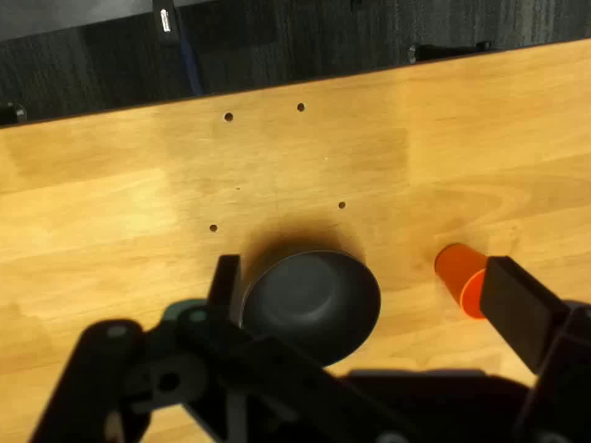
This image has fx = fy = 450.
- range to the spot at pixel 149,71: 122.4 centimetres
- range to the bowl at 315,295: 60.2 centimetres
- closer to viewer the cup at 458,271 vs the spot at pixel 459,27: the cup at 458,271
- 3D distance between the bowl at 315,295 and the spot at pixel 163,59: 90.8 centimetres
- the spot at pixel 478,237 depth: 62.0 centimetres
